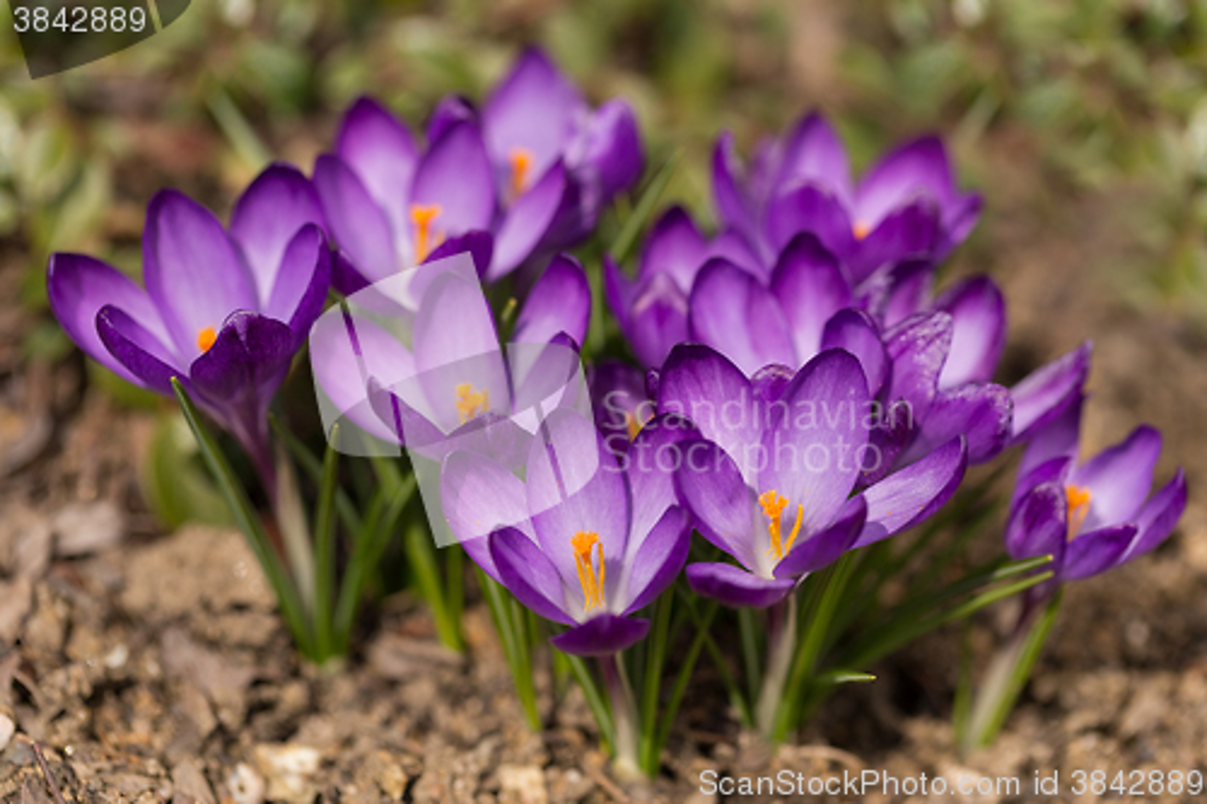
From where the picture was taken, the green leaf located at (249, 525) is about 33.9 cm away.
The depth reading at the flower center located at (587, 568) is 29.6 cm.
